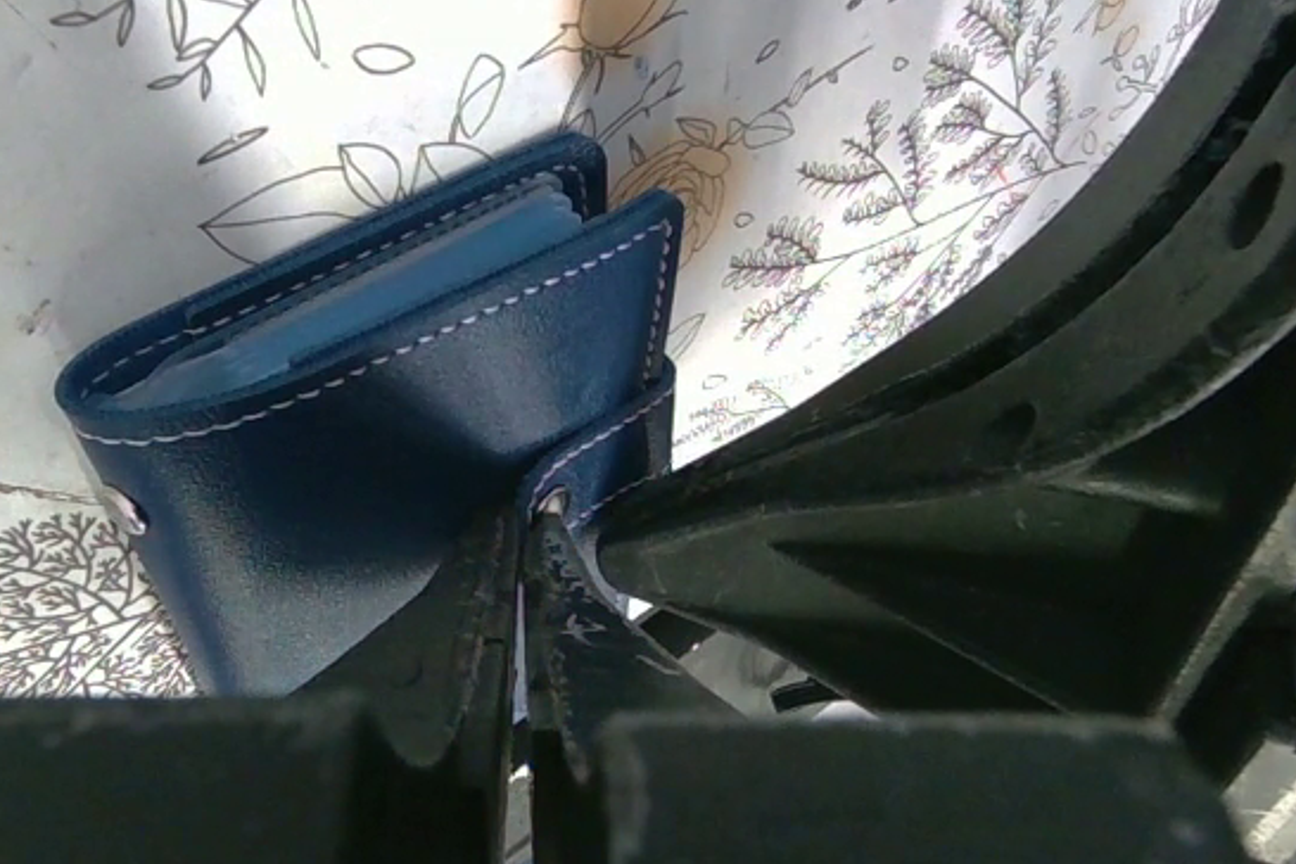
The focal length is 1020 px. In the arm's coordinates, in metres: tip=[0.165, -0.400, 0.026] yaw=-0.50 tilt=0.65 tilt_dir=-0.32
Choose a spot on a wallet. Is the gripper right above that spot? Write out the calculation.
Wallet: at (416, 376)
Spot straight below the gripper: (448, 458)
Gap right in the image ≈ -0.012 m
Gap up in the image ≈ 0.035 m
Image right, in the arm's axes = (cos(yaw), sin(yaw)) = (cos(-0.50), sin(-0.50)) = (0.878, -0.479)
Image up, in the arm's axes = (-sin(yaw), cos(yaw)) = (0.479, 0.878)
Move = gap right × image right + gap up × image up = -0.012 × (0.878, -0.479) + 0.035 × (0.479, 0.878) = (0.006, 0.036) m
Goal = tip + move = (0.165, -0.400) + (0.006, 0.036) = (0.171, -0.364) m
Length of the move = √(0.006² + 0.036²) = 0.036 m
Lined up (within 0.02 m)? 0.036 ≥ 0.02, so no
